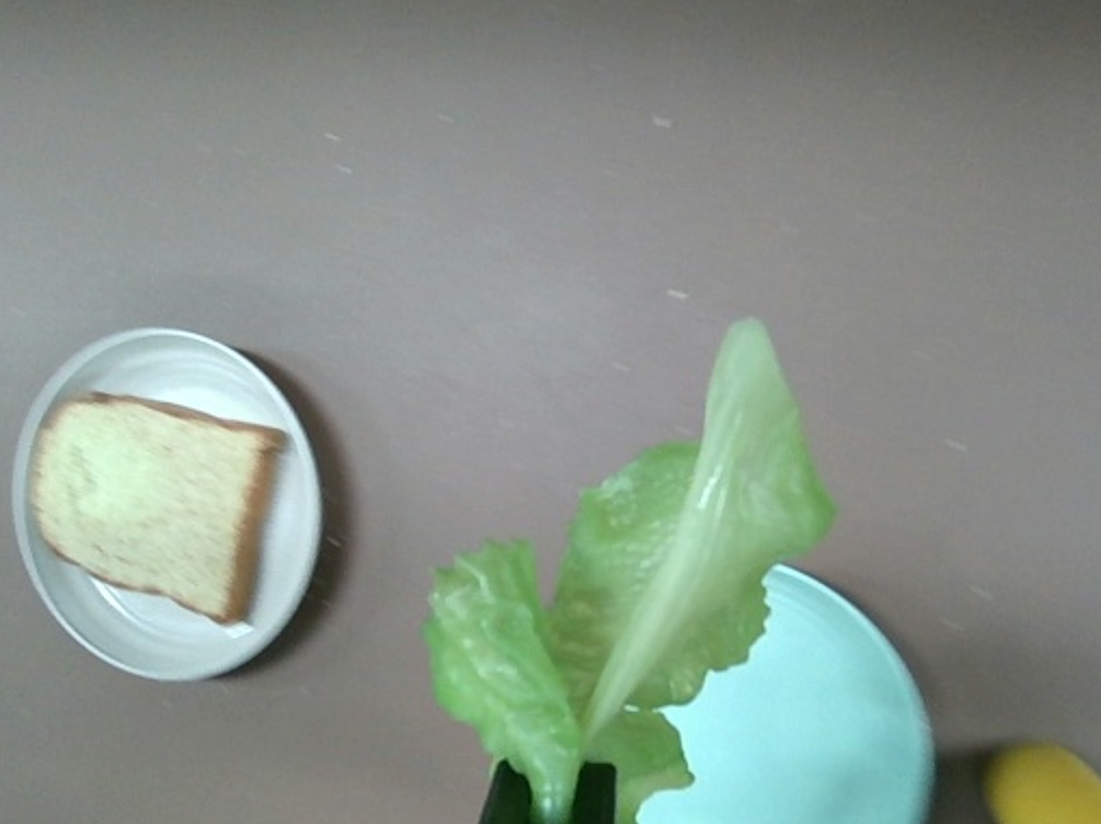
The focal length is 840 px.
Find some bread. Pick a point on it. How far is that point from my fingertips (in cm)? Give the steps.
Where the fingertips would meet: at (560, 814), depth ≈ 16.4 cm
Bread: at (150, 496), depth ≈ 47.4 cm
Ahead = object depth - fingertip depth = 47.4 - 16.4 = 31.0 cm
Right of the fingertips ≈ -25.5 cm
Down from the fingertips ≈ -6.8 cm
Straight-line distance = sqrt(ahead^2 + right^2 + down^2) = sqrt(31.0^2 + (-25.5)^2 + (-6.8)^2) = 40.7 cm
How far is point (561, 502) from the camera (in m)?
0.445
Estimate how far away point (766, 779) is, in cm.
42.2
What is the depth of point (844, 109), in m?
0.403
